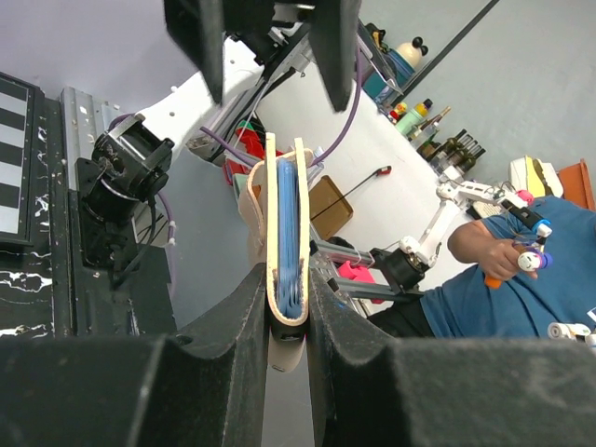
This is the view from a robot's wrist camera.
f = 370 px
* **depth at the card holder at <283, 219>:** 0.12 meters
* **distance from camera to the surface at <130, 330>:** 0.43 meters
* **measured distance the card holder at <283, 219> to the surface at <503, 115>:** 2.71 meters
